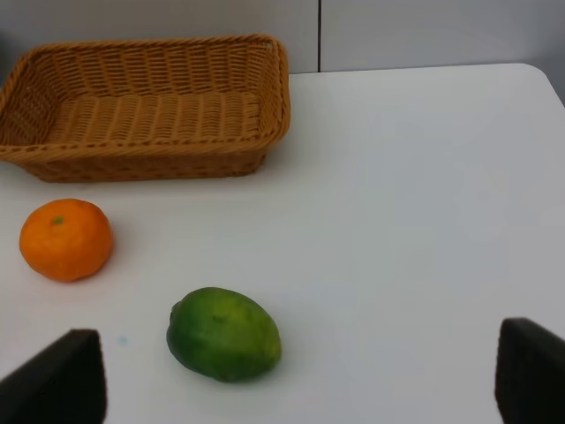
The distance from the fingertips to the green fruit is 25.0 cm.
